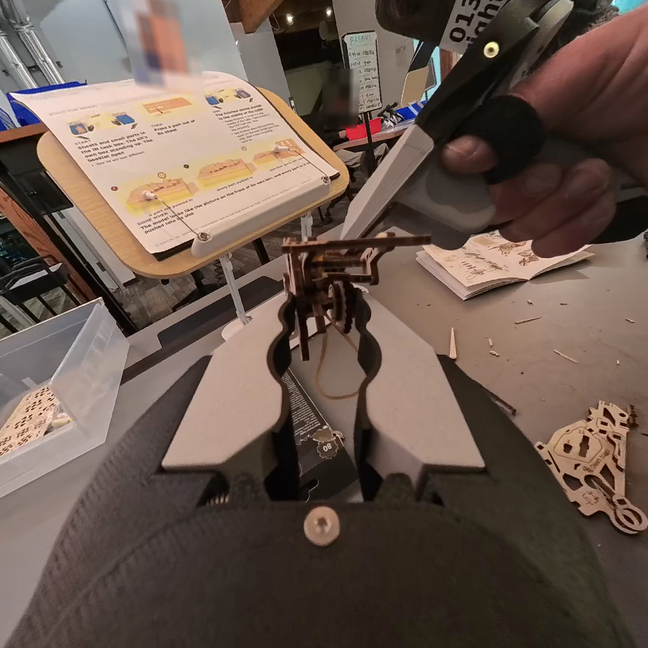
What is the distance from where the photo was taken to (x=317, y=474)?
22.6 centimetres

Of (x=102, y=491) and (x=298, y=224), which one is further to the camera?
(x=298, y=224)

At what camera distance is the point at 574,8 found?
146 mm

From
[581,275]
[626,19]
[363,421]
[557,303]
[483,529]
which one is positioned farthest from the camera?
[581,275]

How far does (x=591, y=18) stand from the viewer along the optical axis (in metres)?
0.146

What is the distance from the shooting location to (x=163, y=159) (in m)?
0.357

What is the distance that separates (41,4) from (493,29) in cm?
497.5

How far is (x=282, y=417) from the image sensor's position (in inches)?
2.87

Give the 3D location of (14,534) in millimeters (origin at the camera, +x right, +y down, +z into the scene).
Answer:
(-307, 209, 288)

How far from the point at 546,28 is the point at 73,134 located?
44.8cm

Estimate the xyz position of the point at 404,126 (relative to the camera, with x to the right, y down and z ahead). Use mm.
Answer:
(647, -1573, 2312)

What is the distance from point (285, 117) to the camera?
0.454 m

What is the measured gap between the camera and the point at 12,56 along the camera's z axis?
2.744 metres

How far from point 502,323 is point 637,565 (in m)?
0.222

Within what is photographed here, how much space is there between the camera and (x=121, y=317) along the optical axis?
1.783 m

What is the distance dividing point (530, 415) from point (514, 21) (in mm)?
250

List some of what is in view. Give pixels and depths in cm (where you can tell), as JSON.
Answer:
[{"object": "open booklet", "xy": [502, 260], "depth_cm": 42.4}, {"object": "clear bin", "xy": [35, 391]}, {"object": "instruction stand", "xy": [189, 159], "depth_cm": 36.8}, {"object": "rubber band", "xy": [330, 376]}, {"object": "grey table", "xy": [539, 354], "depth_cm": 28.4}, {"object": "punched wooden sheet", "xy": [595, 465], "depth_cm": 19.5}]

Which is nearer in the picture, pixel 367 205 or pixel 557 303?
pixel 367 205
